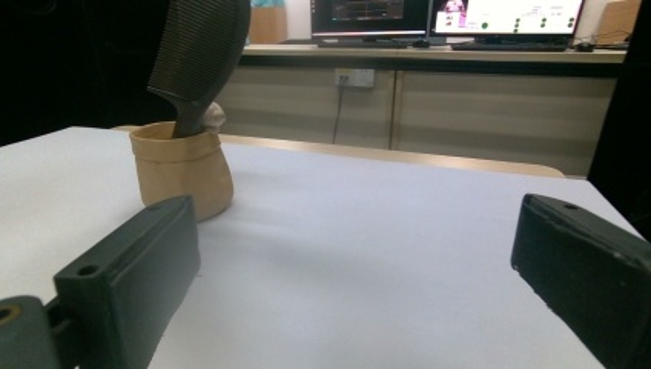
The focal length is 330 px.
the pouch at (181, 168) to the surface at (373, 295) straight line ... 185 millimeters
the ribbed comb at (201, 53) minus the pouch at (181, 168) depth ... -44 millimeters
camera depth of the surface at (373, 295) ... 218 millimeters
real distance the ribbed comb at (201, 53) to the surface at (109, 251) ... 209 millimeters
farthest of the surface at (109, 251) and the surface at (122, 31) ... the surface at (122, 31)
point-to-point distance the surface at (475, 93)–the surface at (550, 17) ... 524 millimeters
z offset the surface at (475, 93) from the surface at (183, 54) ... 1134 millimeters
